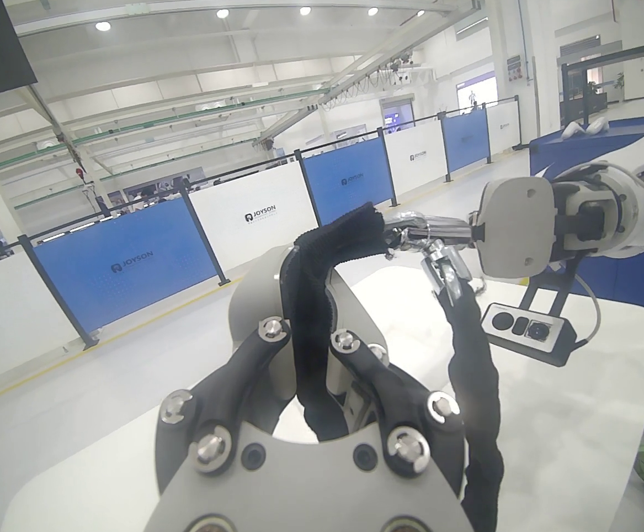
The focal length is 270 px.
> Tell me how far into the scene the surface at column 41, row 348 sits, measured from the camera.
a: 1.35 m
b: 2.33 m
b
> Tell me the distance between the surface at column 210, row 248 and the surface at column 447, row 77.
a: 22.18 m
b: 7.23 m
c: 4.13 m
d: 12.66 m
b
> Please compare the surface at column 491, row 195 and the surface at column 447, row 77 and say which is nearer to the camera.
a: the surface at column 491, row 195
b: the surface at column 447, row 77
a
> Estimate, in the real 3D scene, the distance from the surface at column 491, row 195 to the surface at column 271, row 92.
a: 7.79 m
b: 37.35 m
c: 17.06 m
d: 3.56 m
a
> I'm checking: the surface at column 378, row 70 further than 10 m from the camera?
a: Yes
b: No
b
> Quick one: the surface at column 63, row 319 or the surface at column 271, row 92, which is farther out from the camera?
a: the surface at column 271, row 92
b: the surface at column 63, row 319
a
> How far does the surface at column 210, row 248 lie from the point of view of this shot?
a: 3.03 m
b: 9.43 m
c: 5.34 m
a
